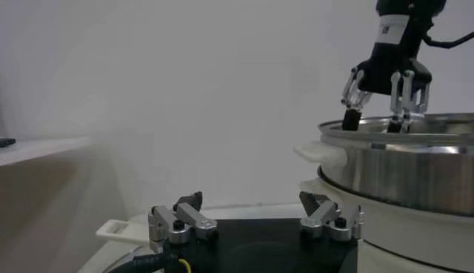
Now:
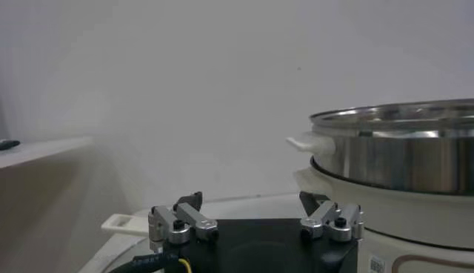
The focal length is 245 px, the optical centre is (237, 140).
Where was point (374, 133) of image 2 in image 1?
[387, 145]
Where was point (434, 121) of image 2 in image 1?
[454, 136]
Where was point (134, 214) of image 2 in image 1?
[131, 219]
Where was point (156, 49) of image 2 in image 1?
[161, 50]
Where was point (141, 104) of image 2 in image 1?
[143, 105]
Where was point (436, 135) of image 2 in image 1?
[456, 151]
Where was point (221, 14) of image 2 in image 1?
[228, 17]
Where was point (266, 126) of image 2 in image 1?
[270, 132]
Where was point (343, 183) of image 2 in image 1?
[353, 197]
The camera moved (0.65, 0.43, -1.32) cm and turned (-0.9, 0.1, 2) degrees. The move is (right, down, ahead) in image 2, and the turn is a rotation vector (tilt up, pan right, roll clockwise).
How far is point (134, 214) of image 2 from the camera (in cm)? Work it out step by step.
Match in image 1: (131, 219)
Lens distortion: small
Without the rotation = (131, 219) rotated by (0.9, -0.1, -2) degrees = (134, 218)
Shift in y = 218 - 214 = 4 px, too small to triangulate
Depth by eye ≈ 65.2 cm
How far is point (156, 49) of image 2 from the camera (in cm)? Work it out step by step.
Match in image 1: (161, 50)
Lens distortion: small
Without the rotation = (161, 50) rotated by (0.9, -0.1, -2) degrees = (157, 48)
Shift in x = 157 - 156 = 1 px, too small to triangulate
Depth by eye ≈ 60.6 cm
